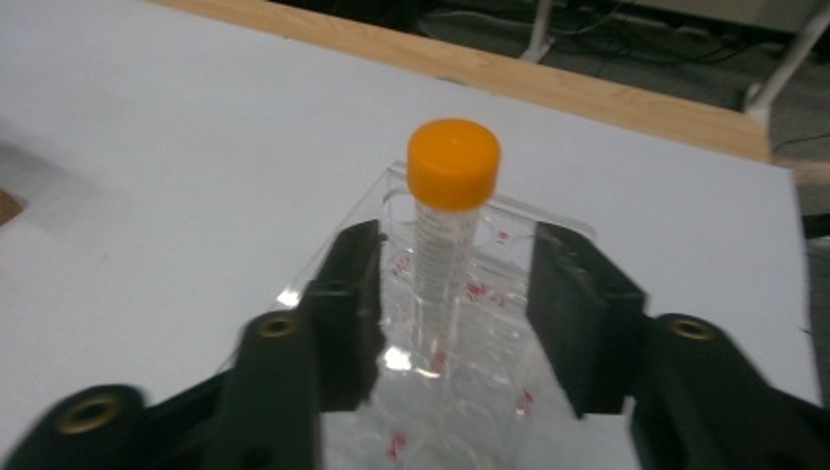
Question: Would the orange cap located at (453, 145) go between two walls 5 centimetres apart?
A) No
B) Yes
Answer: B

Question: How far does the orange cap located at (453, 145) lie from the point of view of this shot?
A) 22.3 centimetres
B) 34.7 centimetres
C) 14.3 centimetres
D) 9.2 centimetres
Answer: D

